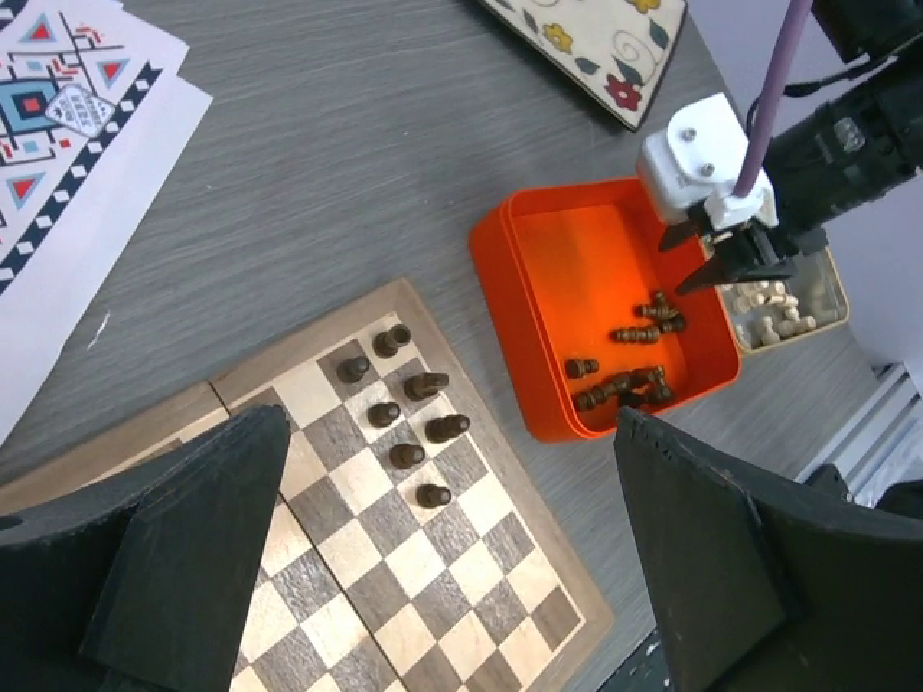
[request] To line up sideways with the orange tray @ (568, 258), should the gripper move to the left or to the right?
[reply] right
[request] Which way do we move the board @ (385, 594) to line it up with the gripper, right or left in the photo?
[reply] right
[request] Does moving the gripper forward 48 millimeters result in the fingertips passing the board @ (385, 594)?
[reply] yes
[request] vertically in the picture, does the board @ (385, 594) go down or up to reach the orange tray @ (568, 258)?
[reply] up
